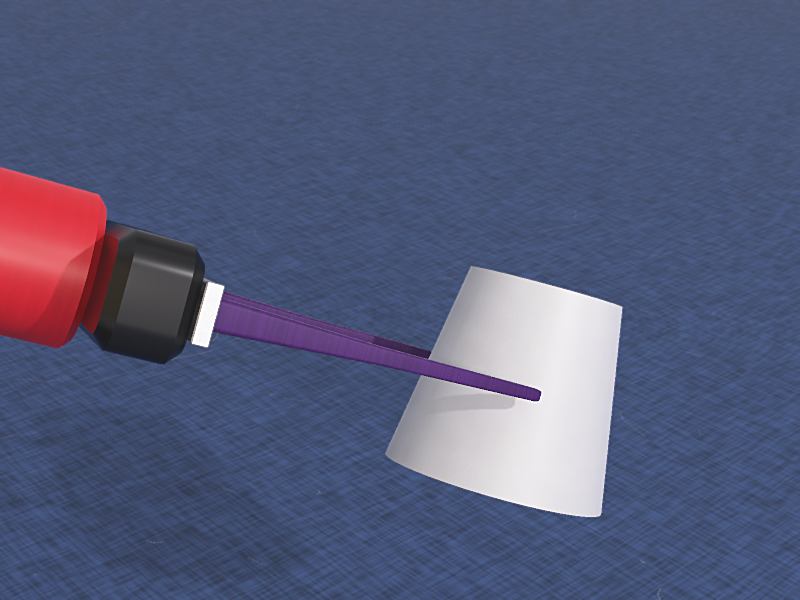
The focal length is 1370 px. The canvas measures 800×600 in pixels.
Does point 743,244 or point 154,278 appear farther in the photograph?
point 743,244

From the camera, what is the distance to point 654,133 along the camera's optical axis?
1363mm

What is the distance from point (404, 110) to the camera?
1.395m

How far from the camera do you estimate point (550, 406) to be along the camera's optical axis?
0.499 meters

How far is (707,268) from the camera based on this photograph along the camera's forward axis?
106.0 centimetres

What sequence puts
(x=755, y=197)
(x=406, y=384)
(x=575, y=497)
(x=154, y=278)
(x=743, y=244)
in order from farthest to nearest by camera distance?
(x=755, y=197)
(x=743, y=244)
(x=406, y=384)
(x=575, y=497)
(x=154, y=278)

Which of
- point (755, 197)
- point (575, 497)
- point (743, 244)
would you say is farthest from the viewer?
point (755, 197)

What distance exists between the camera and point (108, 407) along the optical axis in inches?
32.52

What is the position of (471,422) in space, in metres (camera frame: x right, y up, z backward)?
(0.026, -0.045, -0.499)

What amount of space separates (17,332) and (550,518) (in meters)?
0.367

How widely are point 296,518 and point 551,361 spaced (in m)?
0.271

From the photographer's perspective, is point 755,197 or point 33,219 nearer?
point 33,219

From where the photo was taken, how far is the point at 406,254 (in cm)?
105.8

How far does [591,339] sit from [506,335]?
0.106 ft

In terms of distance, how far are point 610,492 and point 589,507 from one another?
262 mm

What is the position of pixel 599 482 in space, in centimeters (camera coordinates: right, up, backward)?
(7.5, -6.9, -51.6)

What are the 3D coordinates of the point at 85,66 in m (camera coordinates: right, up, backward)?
(-0.341, 0.253, -1.488)

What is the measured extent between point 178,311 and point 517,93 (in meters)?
1.085

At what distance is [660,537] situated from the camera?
72.8 centimetres

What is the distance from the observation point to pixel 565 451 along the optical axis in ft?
1.641

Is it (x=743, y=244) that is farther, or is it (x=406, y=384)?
(x=743, y=244)

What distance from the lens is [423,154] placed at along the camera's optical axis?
1274 millimetres

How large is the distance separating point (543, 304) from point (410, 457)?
75 millimetres
